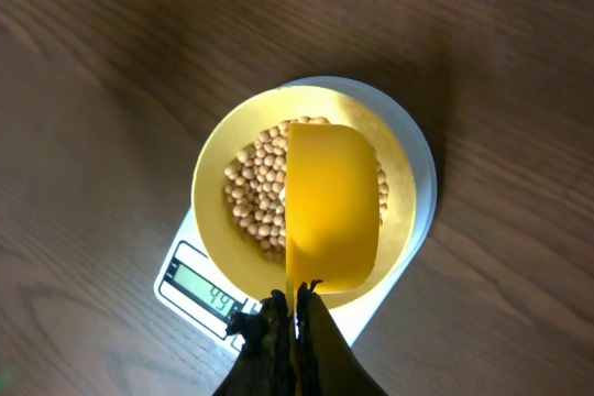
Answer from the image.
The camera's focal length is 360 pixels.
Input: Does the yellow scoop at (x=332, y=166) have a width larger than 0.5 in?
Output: Yes.
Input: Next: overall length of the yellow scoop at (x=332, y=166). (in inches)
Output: 2.2
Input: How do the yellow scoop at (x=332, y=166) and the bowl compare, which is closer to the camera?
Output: yellow scoop
